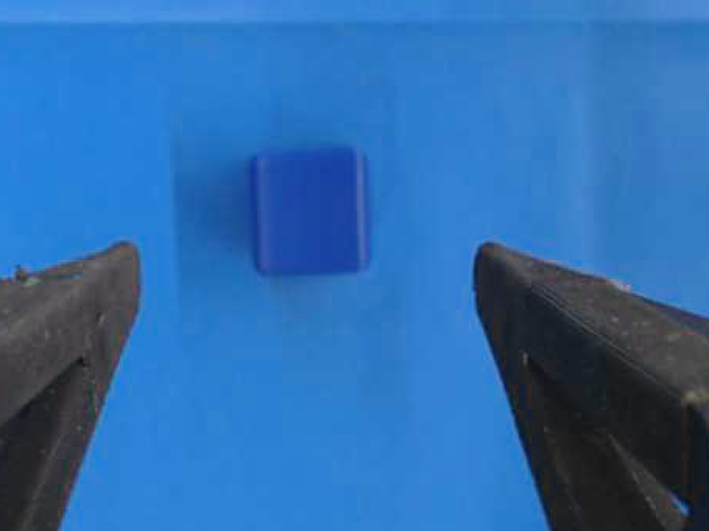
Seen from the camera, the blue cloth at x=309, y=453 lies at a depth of 37.8 centimeters.
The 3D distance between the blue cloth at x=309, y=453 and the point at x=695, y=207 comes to 17.2 centimeters.
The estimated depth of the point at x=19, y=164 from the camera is 35.6 centimeters.
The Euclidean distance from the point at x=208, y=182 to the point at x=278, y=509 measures 12.7 centimeters.
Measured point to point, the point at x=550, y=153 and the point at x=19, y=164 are 19.6 centimeters apart.
